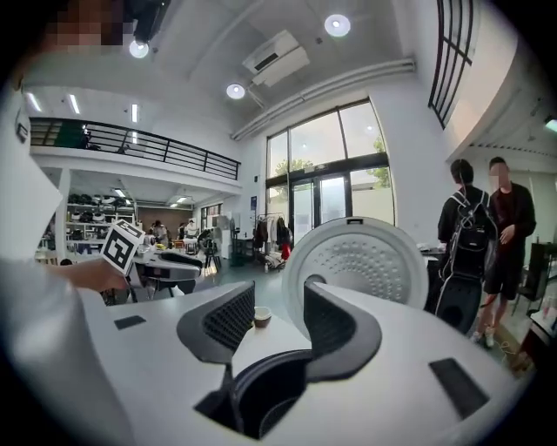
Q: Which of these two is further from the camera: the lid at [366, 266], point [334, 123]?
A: Point [334, 123] is further away.
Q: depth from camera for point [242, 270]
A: That's 331 cm.
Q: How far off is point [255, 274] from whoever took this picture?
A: I'd estimate 304 cm.
